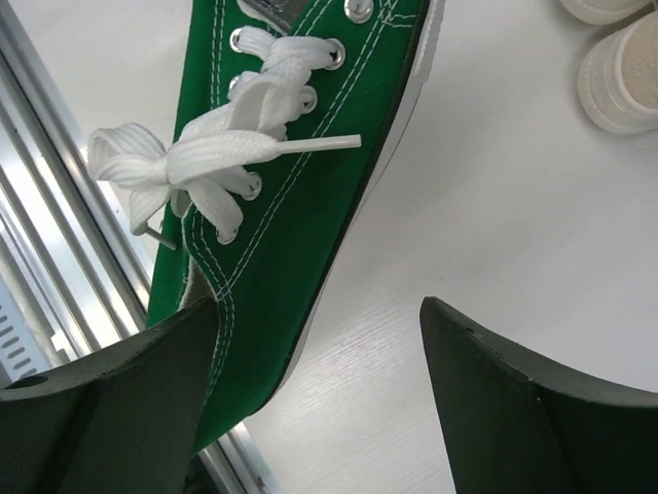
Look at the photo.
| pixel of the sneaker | (293, 196) |
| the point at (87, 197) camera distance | 36.7 centimetres |
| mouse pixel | not visible |
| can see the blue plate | N |
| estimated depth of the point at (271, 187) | 13.8 centimetres |
